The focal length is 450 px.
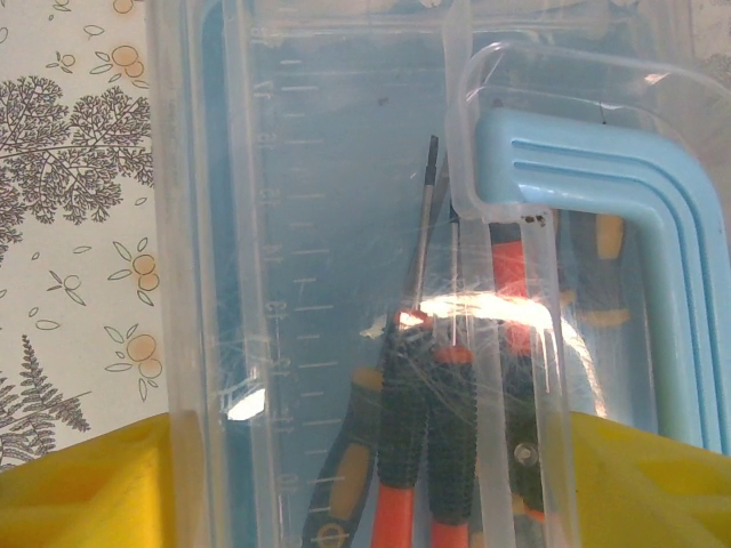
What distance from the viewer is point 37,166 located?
0.196 m

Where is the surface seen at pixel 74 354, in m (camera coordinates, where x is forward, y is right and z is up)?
(0.194, -0.130, -0.035)

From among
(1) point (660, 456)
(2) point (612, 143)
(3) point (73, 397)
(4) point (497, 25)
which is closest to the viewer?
(1) point (660, 456)

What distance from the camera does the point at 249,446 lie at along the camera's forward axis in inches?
7.12

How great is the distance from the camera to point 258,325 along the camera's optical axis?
19.0 centimetres

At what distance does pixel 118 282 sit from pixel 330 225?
98 mm

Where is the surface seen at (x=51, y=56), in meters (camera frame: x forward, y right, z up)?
(0.199, -0.143, 0.098)

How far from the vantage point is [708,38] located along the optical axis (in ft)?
0.782

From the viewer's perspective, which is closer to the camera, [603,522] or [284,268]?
[603,522]

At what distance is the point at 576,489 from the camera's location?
89 millimetres

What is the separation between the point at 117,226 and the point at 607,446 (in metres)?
0.203

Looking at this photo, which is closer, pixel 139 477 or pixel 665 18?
pixel 139 477

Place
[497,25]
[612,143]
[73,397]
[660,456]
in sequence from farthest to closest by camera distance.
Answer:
[497,25] > [73,397] > [612,143] > [660,456]

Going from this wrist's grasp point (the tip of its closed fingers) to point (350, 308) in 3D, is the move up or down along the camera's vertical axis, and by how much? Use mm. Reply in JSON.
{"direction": "up", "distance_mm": 20}

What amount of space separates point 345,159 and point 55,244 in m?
0.135

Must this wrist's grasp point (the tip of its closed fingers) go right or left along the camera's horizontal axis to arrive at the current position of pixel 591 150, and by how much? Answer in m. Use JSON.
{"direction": "right", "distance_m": 0.045}

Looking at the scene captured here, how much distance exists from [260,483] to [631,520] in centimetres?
14.7

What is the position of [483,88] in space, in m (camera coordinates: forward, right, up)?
(0.223, 0.058, 0.094)

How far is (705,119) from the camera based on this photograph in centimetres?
23.7

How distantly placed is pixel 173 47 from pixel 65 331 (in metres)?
0.137

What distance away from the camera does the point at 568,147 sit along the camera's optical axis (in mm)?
92

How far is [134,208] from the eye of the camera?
0.199 metres

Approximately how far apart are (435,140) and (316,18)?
0.082 m

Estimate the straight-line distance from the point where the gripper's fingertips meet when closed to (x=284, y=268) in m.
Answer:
0.114

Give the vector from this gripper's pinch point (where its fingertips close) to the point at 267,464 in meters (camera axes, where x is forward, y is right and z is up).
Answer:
(0.087, -0.043, -0.043)

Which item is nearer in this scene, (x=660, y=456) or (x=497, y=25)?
(x=660, y=456)

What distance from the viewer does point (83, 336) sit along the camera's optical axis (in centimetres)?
19.5
